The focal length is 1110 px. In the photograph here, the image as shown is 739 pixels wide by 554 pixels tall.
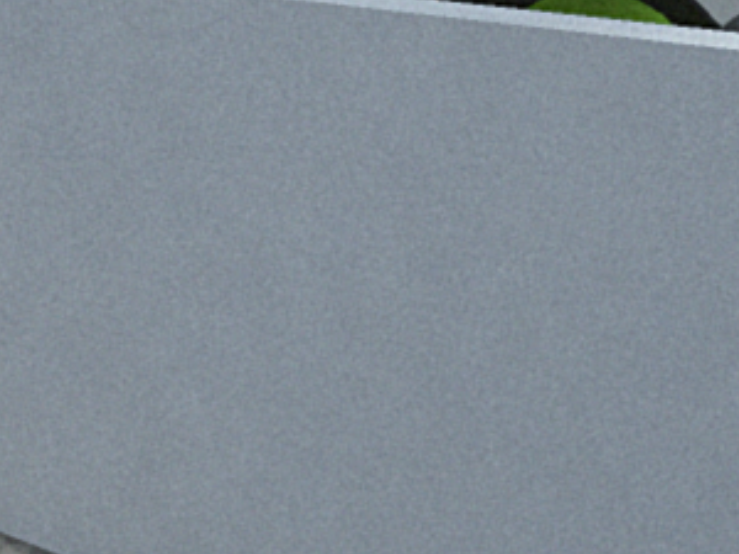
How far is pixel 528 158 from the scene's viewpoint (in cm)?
23.9

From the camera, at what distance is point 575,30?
0.723ft

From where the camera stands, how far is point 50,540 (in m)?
0.41

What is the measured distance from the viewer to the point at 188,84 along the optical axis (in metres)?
0.28

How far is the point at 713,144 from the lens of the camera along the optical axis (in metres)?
0.22

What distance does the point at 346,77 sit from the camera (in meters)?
0.25

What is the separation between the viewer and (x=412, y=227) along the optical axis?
0.26 metres

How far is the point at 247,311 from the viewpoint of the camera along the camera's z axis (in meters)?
0.30
